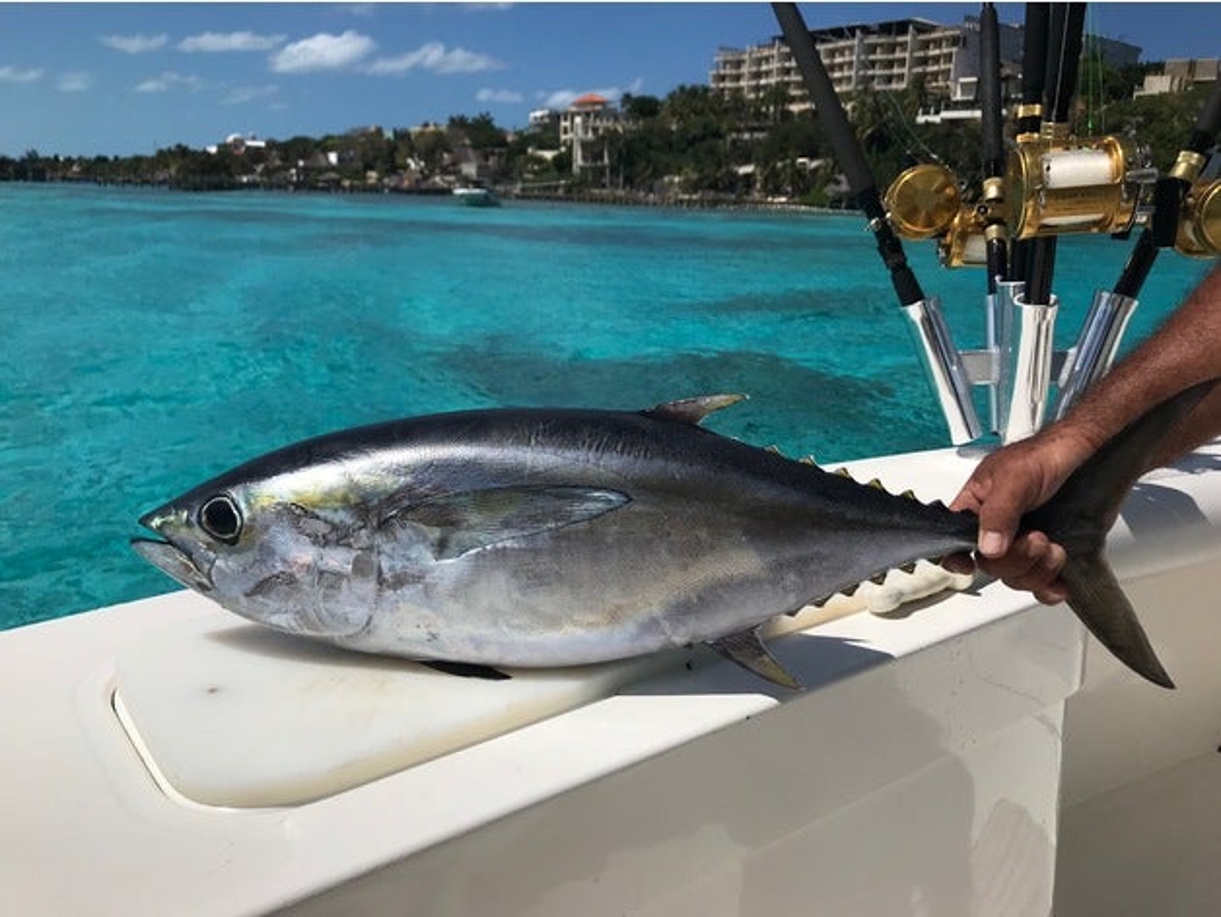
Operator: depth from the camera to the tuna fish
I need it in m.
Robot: Looks like 1.25 meters.
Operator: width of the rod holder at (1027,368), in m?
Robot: About 0.06 meters across.
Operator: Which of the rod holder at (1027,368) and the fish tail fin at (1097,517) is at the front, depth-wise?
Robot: That's the fish tail fin.
